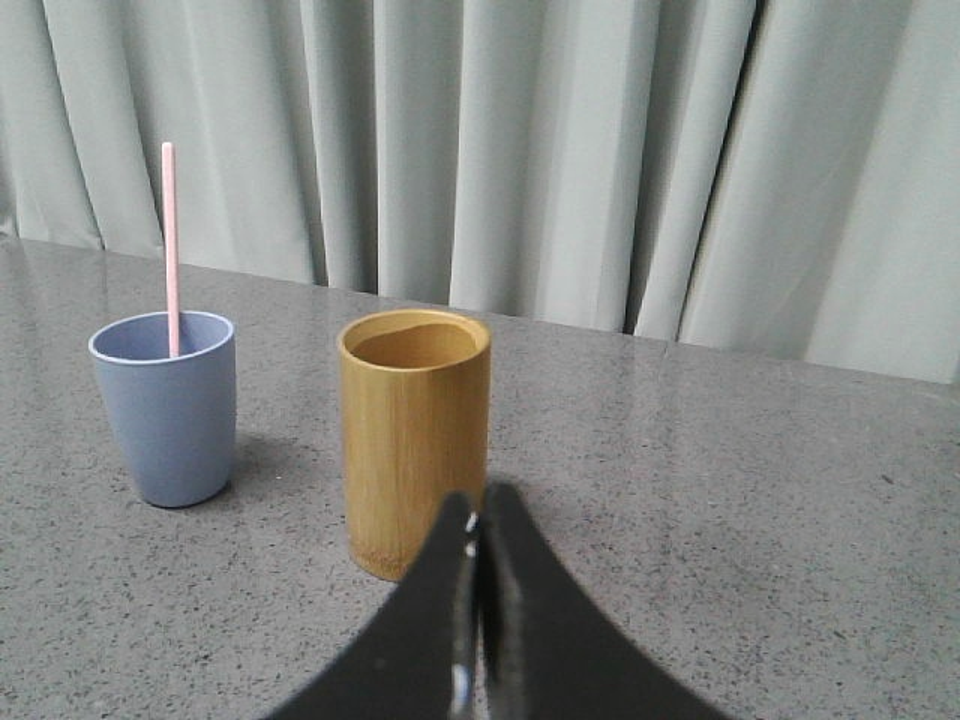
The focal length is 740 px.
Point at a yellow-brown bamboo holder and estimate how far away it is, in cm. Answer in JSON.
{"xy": [401, 461], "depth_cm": 36.7}
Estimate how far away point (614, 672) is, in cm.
6.6
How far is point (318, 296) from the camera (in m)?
0.81
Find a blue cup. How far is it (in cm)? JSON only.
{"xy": [171, 405], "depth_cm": 41.5}
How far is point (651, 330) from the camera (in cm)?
72.8
